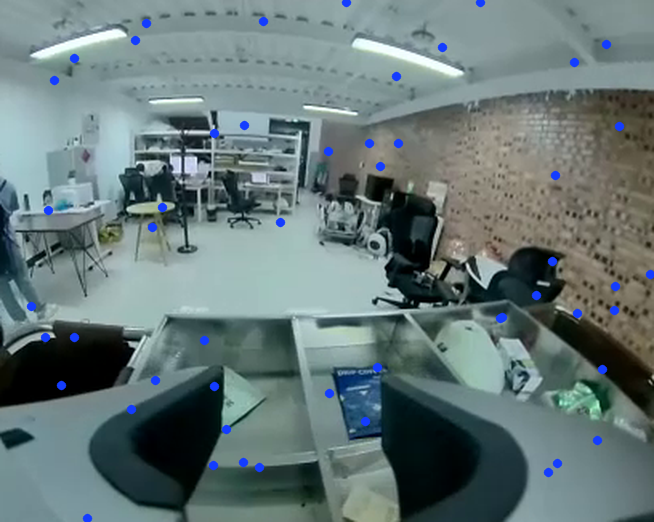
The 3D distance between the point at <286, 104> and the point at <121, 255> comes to 12.6 feet.
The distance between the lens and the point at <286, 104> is 13.2 feet.
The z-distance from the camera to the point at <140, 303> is 5.9 feet.
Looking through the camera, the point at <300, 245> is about 12.0 feet away.
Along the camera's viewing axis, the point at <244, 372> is 1.2 feet out.
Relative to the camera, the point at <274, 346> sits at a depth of 1.2 feet.
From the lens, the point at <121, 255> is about 8.3 feet away.
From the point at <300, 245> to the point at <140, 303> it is 7.7 feet.
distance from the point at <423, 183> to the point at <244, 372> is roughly 12.0 feet
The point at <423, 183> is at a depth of 11.1 feet.
